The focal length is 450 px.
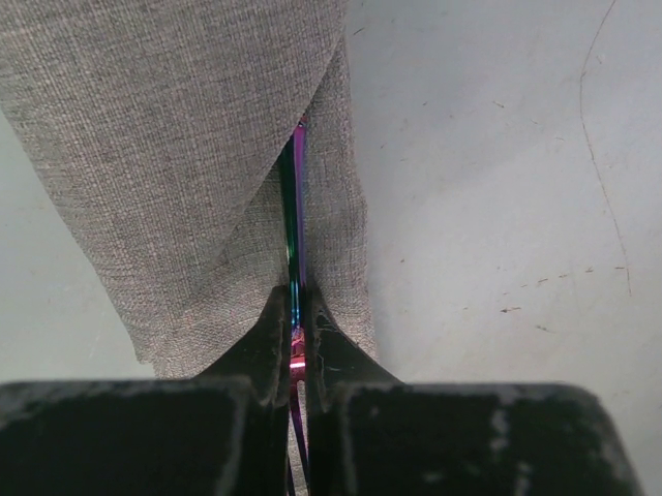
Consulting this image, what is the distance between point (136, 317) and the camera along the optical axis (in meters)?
0.126

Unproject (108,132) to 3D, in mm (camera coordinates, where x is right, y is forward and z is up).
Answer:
(-51, 99, 27)

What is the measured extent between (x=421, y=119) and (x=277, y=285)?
7.5 centimetres

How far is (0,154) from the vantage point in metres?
0.118

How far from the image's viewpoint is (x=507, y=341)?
0.236 meters

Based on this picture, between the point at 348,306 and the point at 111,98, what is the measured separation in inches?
3.81

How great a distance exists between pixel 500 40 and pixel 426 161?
0.146ft

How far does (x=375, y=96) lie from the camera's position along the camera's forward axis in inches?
5.65

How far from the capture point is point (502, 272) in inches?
8.13

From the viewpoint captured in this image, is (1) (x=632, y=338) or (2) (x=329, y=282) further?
(1) (x=632, y=338)

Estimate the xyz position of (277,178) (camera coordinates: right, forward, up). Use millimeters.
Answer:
(-16, 128, 20)

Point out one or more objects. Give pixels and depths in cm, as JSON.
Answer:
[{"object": "case", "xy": [177, 155], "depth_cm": 10.6}, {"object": "thin utensil handle", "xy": [293, 207], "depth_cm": 12.9}]

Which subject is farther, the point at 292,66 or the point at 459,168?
the point at 459,168

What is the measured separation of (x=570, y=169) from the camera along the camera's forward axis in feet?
0.611

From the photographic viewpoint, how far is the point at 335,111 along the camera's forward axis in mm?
118

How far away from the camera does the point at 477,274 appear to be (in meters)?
0.202

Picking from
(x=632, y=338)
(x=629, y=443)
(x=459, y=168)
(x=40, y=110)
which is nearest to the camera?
(x=40, y=110)

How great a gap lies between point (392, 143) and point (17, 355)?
0.503ft
